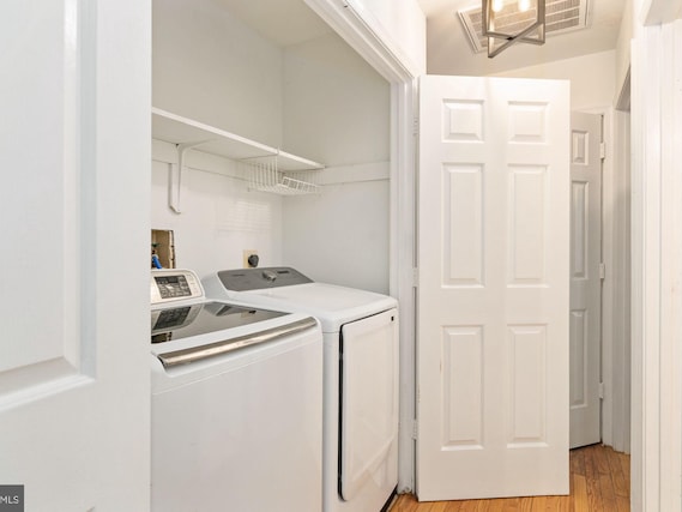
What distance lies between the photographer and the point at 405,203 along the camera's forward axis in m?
2.07

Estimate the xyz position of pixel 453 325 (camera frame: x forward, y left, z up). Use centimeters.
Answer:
(201, -55, -34)

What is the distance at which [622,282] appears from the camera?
8.23 ft

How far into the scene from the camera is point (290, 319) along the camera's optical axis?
130 centimetres

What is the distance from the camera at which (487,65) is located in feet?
8.75

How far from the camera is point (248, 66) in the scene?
88.6 inches

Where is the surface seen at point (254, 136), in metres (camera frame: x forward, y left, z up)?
(2.30, 0.49, 0.68)

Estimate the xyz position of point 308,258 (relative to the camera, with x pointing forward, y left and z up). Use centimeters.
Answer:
(244, 20, -1)

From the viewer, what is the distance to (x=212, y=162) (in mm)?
1964

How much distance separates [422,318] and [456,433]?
1.91 feet

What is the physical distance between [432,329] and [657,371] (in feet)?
2.79

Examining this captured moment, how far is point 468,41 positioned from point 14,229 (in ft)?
8.39

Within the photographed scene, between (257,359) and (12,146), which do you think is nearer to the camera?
(12,146)

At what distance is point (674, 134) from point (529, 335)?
102 centimetres

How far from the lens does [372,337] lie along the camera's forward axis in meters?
1.67

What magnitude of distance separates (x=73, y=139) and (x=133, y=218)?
0.15 meters

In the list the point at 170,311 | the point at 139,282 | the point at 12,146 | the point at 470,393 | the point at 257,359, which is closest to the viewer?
the point at 12,146

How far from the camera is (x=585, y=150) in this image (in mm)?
2539

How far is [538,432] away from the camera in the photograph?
80.2 inches

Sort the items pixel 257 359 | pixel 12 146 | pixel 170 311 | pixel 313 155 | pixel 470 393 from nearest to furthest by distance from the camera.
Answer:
pixel 12 146 < pixel 257 359 < pixel 170 311 < pixel 470 393 < pixel 313 155

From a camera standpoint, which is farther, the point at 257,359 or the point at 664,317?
the point at 664,317

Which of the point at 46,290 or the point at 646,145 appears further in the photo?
the point at 646,145

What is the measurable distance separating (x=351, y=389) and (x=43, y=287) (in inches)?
45.2
